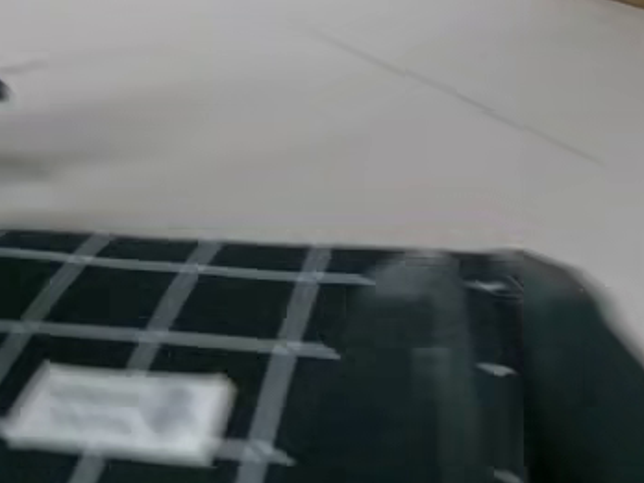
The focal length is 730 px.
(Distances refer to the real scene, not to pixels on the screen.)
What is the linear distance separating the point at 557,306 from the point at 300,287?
0.524 ft

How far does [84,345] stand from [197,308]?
3.3 centimetres

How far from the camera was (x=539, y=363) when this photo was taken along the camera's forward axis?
66 millimetres

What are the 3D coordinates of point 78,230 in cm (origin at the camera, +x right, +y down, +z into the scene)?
(-9.2, -0.5, 28.6)

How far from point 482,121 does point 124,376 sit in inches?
8.66

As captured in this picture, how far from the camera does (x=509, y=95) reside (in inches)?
14.66

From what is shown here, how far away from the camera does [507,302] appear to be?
76mm

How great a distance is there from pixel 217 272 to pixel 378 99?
170 millimetres

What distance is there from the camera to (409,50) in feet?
1.376

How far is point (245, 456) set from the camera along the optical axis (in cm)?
18.1

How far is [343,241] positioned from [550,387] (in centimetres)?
21.1

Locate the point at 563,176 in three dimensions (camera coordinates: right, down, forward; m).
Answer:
(0.106, -0.028, 0.309)

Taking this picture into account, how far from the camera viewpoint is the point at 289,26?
455 mm

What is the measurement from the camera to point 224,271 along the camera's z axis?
239mm

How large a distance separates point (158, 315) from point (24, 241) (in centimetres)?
6.6

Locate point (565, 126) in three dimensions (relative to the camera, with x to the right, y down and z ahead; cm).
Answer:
(11.9, -5.6, 34.4)

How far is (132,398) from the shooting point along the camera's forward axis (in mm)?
196

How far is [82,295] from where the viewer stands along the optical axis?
9.09 inches
